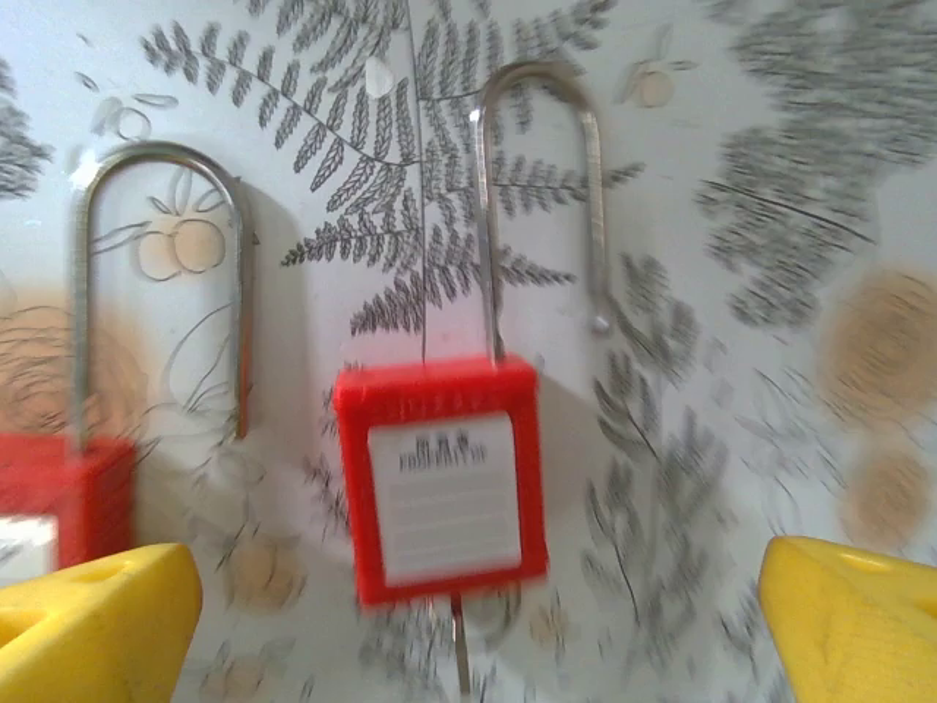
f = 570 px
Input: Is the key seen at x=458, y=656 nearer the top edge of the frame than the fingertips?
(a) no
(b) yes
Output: (a)
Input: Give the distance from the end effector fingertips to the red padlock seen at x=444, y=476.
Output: 0.021 meters
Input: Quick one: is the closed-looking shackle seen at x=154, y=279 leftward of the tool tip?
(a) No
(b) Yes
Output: (b)
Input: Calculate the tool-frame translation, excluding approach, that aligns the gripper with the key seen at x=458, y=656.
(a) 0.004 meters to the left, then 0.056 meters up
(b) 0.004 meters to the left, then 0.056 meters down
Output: (b)
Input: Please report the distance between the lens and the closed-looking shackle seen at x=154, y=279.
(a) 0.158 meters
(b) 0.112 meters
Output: (b)
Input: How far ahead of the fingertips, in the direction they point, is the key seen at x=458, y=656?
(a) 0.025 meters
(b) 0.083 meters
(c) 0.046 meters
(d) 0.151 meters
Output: (a)
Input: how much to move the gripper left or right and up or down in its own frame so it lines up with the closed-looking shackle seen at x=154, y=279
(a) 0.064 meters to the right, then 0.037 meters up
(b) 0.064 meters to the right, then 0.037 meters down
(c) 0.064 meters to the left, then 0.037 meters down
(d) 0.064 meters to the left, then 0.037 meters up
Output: (d)
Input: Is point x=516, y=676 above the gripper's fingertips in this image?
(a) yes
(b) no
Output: (b)
